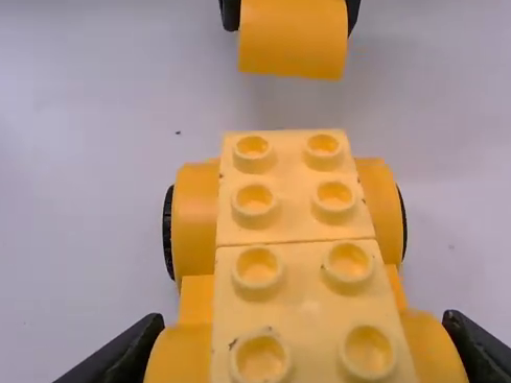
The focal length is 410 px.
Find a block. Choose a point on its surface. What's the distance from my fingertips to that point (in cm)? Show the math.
Where the fingertips would meet: pixel (305, 335), depth ≈ 9.5 cm
Block: pixel (311, 355), depth ≈ 6.6 cm
Forward = object depth - fingertip depth = 6.6 - 9.5 = -2.9 cm
Right of the fingertips ≈ 0.1 cm
Down from the fingertips ≈ -0.7 cm
Distance = sqrt(forward^2 + right^2 + down^2) = sqrt((-2.9)^2 + 0.1^2 + (-0.7)^2) = 3.0 cm
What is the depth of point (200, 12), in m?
0.250
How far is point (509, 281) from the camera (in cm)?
12.3
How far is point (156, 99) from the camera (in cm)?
18.2
